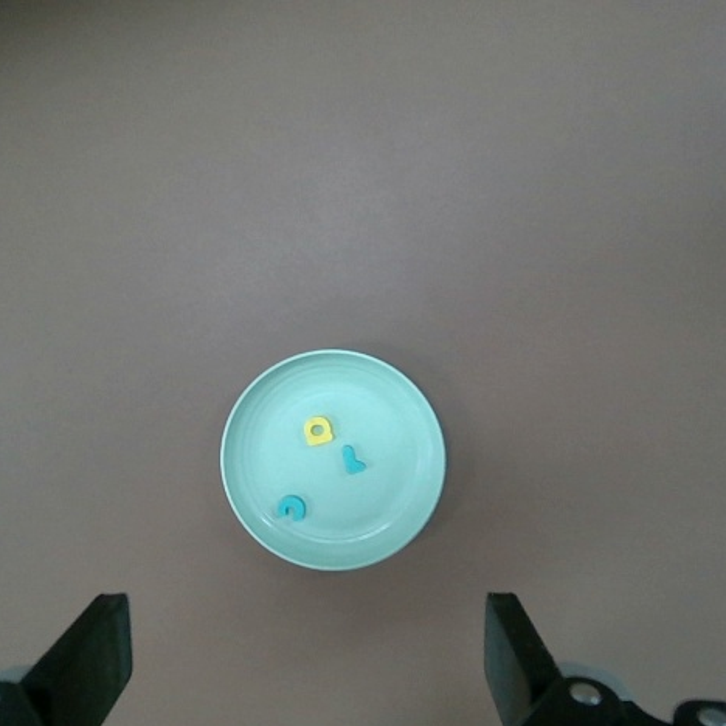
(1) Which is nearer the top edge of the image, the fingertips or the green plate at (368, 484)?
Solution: the green plate at (368, 484)
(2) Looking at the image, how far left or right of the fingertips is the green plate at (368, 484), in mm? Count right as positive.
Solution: 28
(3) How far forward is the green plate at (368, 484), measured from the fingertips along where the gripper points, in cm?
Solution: 37.9
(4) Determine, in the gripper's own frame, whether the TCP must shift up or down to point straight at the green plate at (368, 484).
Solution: down
